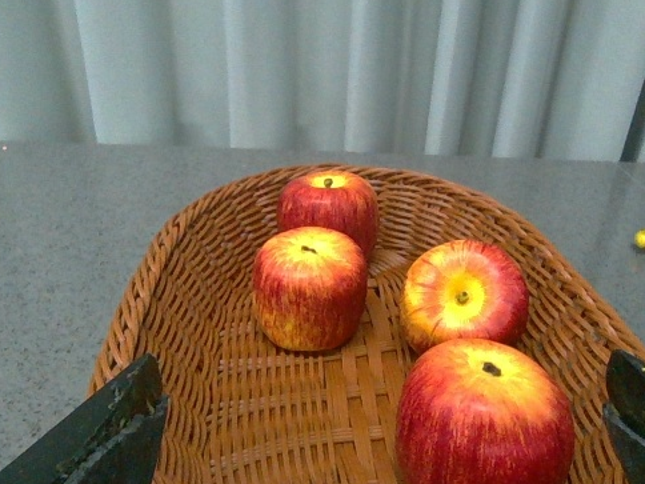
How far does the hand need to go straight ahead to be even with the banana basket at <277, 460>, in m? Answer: 0.085
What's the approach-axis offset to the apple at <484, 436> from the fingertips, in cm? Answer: 5.1
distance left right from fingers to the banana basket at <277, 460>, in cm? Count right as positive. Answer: -3.1
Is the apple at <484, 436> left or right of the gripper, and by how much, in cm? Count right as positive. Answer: 4.7
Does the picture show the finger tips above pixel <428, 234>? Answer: no
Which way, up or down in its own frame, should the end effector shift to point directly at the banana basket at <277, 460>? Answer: down
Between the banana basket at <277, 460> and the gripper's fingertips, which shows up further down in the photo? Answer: the banana basket at <277, 460>
